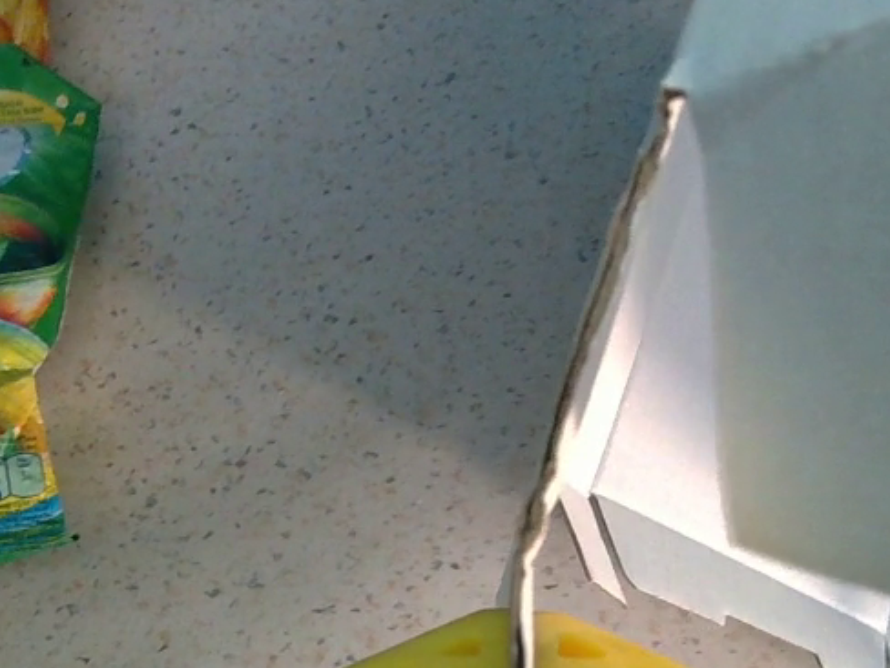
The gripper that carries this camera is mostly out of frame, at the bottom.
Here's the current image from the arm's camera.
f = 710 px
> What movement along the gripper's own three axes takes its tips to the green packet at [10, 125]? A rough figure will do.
I'd say 17 cm to the left, 5 cm up and 17 cm forward.
